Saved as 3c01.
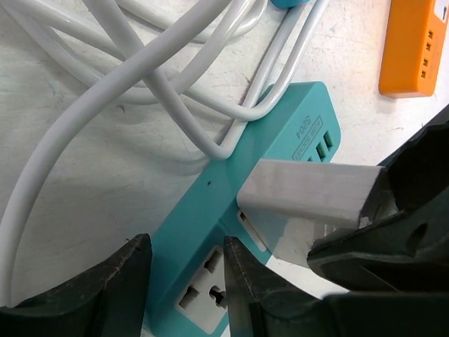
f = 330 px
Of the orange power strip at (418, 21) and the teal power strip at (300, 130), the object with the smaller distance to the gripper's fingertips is the teal power strip.
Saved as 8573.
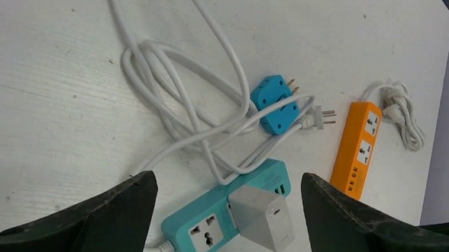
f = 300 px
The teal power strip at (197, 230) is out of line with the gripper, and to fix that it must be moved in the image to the right.
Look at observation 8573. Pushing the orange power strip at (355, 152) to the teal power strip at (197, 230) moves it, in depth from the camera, closer
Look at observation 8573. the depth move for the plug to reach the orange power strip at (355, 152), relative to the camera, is farther
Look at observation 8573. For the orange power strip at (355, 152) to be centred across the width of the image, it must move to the left.
